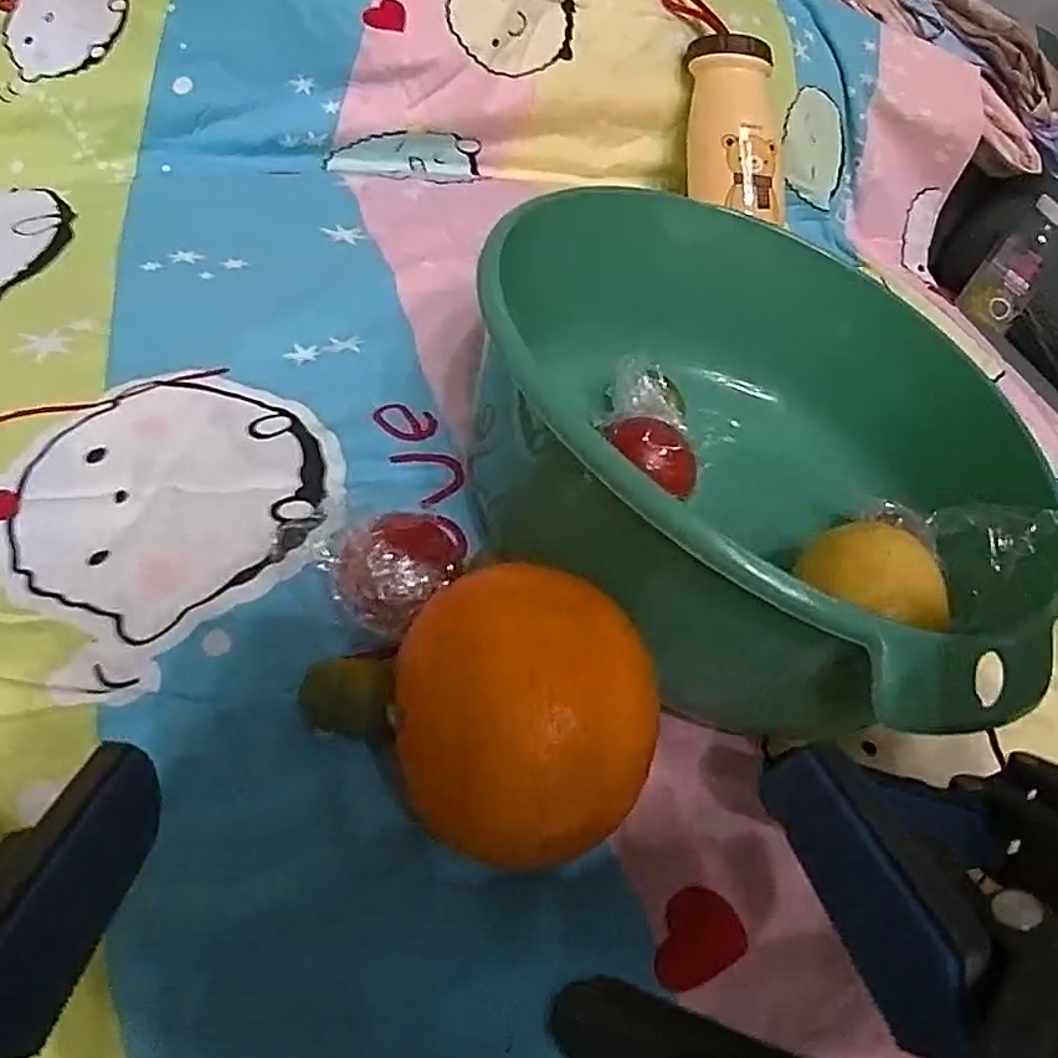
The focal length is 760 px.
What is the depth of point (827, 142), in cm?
55.3
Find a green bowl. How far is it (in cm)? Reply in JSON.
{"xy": [827, 402], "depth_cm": 29.7}
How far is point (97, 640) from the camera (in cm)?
17.5
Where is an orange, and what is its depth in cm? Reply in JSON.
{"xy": [524, 717], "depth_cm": 13.5}
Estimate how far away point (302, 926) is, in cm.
14.4
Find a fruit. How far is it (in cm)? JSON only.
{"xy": [876, 565], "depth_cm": 20.0}
